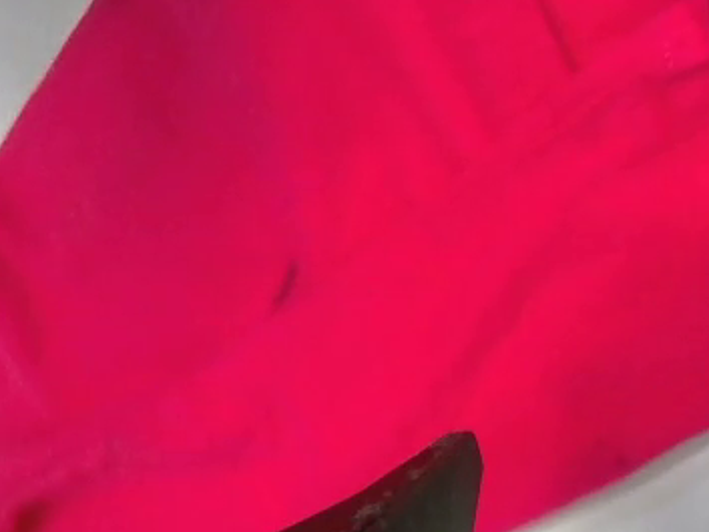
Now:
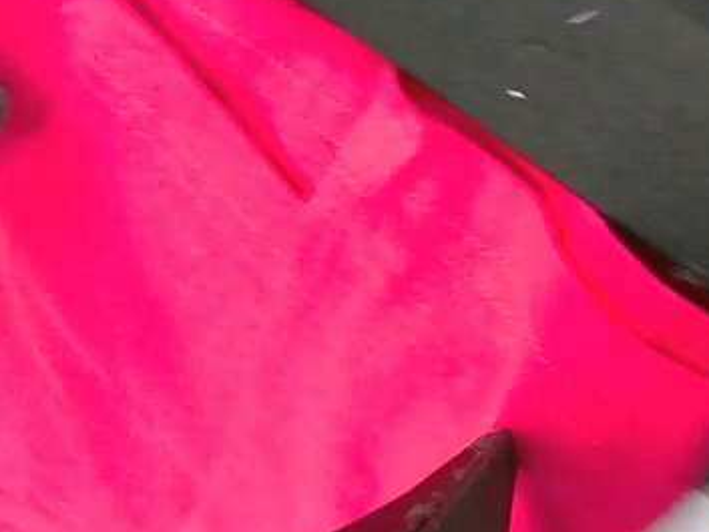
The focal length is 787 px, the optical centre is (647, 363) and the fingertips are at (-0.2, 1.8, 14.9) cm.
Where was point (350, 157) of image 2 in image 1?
[645, 36]
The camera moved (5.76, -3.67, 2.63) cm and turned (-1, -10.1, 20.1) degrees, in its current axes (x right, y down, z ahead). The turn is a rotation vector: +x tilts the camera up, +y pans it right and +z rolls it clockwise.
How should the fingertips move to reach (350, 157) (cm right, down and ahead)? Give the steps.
In image 1: (645, 36)
Lens distortion: small
Without the rotation = (645, 36) rotated by (1, 10.1, -20.1) degrees = (666, 16)
Shift in x = 666 - 350 = 316 px
Pixels from centre = 666 - 647 = 19 px
Depth = (focal length * move right - pixels from centre * move ahead) / shift = (787 * 5.76 - 19 * 2.63) / 316 = (4533.12 - 49.97) / 316 = 4483.15 / 316 = 14.2 cm
Right of the camera = (x - centre x) * depth / focal length = (350 - 647) * 14.2 / 787 = -5.4 cm
Down from the camera = (y - centre y) * depth / focal length = (157 - 363) * 14.2 / 787 = -3.7 cm
Offset = (right, down, depth) - fingertips = (-5.4, -3.7, 14.2) - (-0.2, 1.8, 14.9) = (-5.2, -5.5, -0.7) cm
Between the fingers? no
